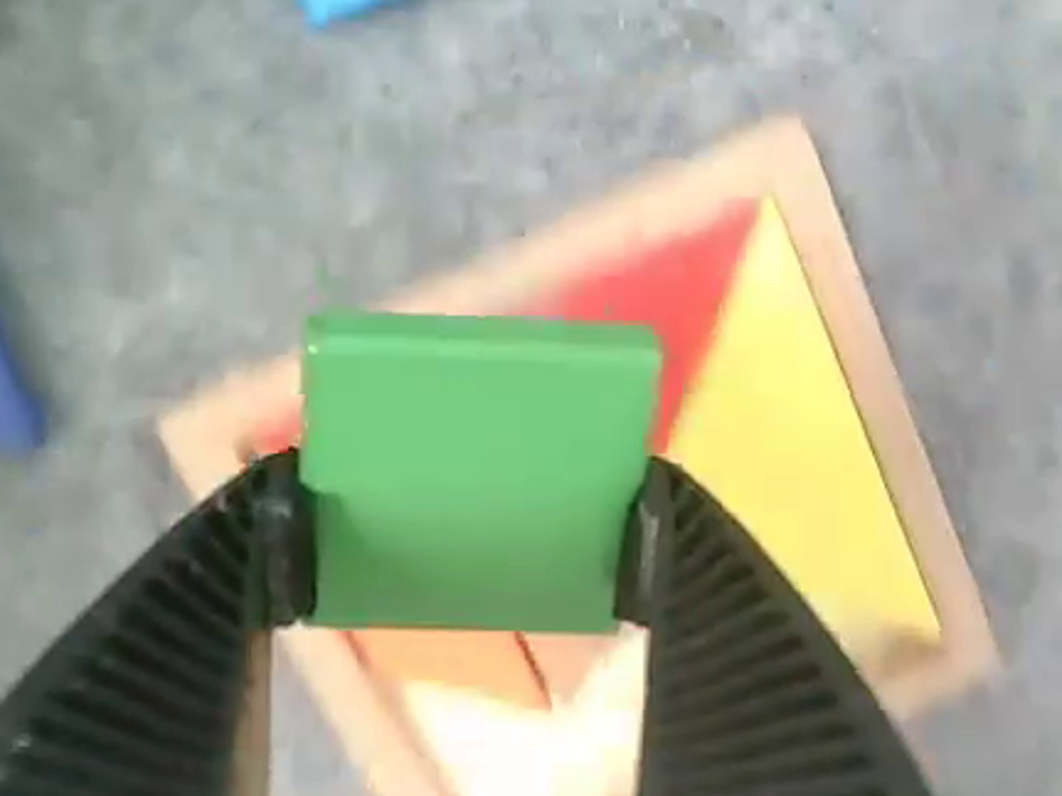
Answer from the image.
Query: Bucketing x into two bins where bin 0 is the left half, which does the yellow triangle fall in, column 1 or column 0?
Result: column 1
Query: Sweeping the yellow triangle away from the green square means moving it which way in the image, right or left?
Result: right
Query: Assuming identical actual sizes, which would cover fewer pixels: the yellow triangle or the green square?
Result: the yellow triangle
